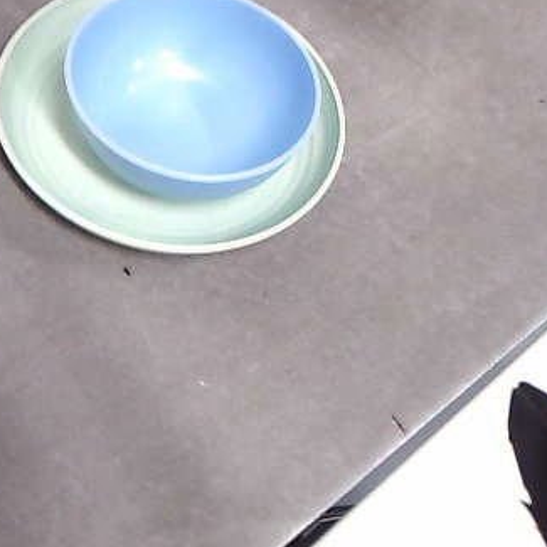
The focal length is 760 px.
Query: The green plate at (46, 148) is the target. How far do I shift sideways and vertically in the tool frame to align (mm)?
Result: 103 mm left and 39 mm down
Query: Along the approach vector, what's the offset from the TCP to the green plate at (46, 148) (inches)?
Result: 12.2 in
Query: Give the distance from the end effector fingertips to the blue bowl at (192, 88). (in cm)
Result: 35.7 cm
